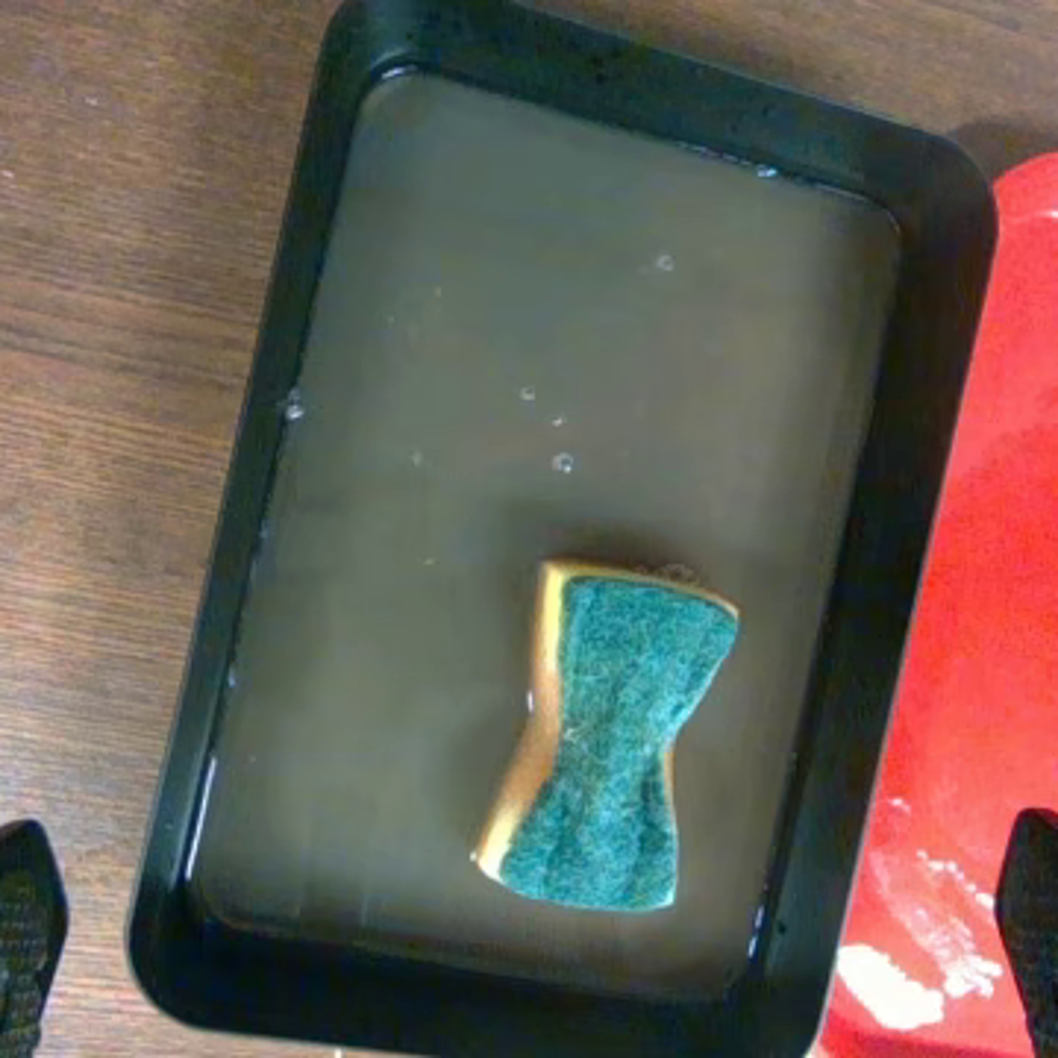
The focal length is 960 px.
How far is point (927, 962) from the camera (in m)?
0.305
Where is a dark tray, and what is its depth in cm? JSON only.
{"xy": [236, 980], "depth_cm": 25.5}
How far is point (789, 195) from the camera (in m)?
0.293
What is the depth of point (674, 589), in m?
0.261
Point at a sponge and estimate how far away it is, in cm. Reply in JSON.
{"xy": [636, 633], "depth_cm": 25.8}
